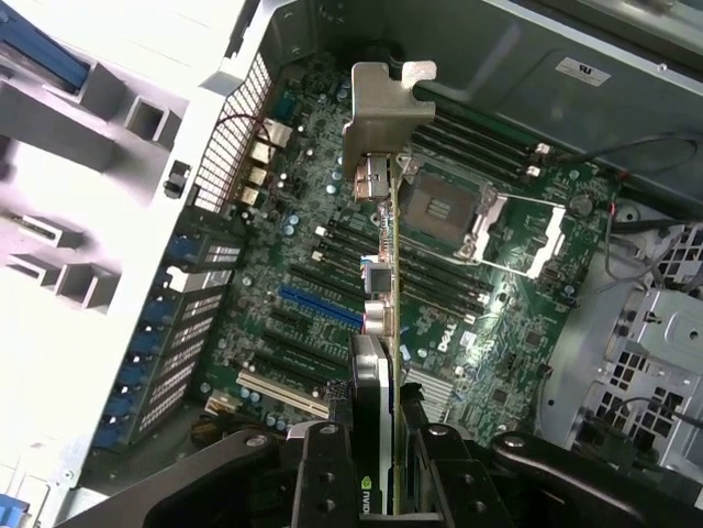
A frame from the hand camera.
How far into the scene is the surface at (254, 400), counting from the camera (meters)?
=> 0.369
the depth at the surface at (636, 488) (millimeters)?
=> 85
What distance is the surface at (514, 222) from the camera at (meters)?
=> 0.377
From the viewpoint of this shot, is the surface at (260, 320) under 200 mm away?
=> No.
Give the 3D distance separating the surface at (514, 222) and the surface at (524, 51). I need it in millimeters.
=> 147
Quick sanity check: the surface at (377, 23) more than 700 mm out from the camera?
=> No.
